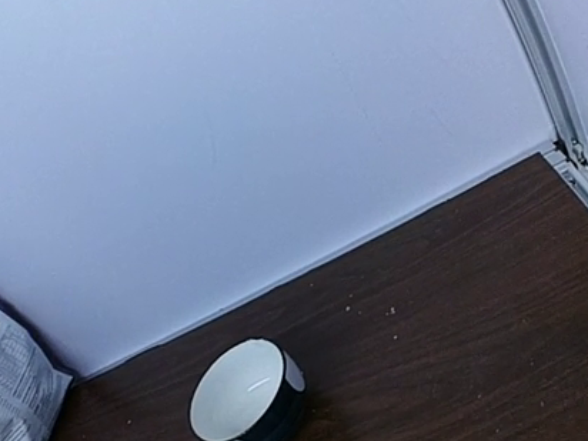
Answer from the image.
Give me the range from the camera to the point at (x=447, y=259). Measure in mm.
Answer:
Close to 474 mm.
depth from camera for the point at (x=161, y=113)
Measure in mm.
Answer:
Around 540 mm.
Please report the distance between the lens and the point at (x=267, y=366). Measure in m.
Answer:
The camera is 0.444 m from the point at (x=267, y=366).
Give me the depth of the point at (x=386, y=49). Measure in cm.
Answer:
It's roughly 49.0 cm from the lens.
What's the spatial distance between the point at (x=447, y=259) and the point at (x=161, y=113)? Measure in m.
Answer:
Around 0.356 m, point to point.
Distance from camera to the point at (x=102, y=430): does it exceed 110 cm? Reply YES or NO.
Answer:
NO
